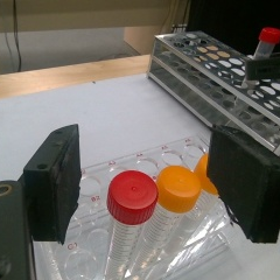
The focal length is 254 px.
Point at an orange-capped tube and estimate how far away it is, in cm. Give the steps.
Pixel: (177, 188)
Edges: (179, 166), (179, 213)
Apparent size = 213 - 166 = 47 px
Actual size: about 2.2 cm
Distance from the camera = focal length * actual size / apparent size = 254 * 2.2 / 47 = 11.9 cm
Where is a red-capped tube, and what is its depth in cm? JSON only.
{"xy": [132, 196], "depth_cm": 10.0}
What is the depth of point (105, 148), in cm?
30.1
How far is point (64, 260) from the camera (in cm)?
13.5
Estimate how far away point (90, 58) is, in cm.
203.1
